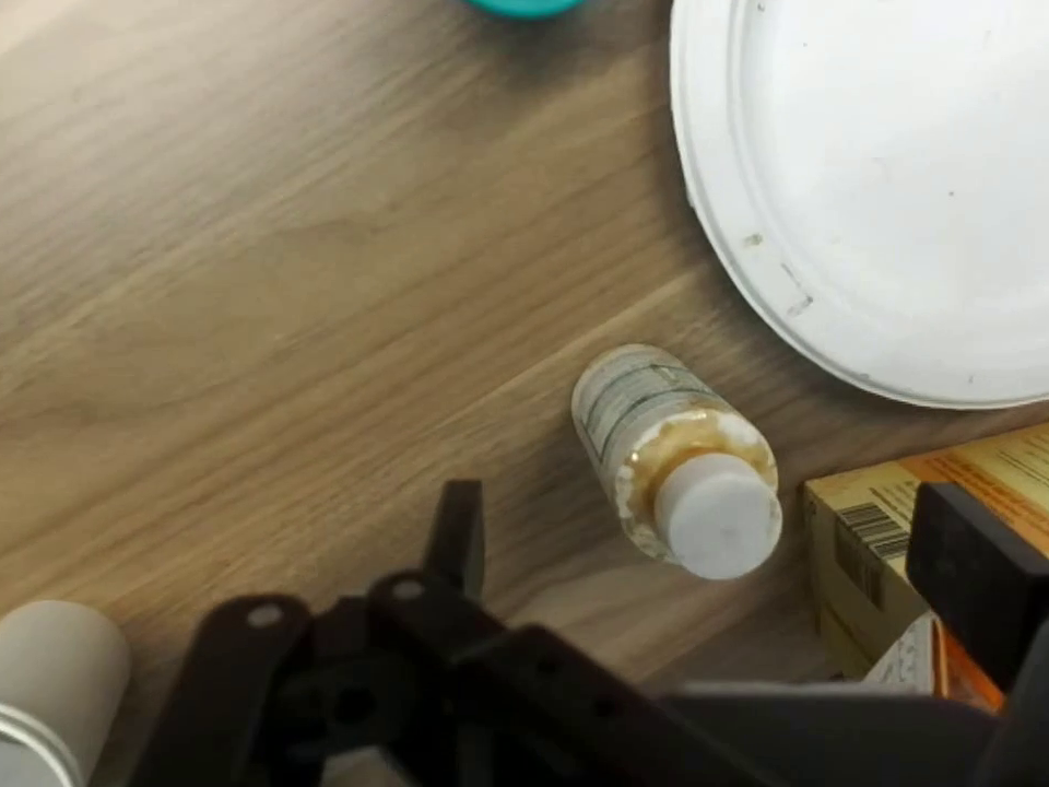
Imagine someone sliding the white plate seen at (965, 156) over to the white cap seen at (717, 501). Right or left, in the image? left
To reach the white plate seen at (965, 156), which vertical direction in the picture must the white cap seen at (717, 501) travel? up
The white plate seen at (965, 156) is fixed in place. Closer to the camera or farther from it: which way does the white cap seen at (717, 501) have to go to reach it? farther
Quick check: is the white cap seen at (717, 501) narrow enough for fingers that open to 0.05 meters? yes
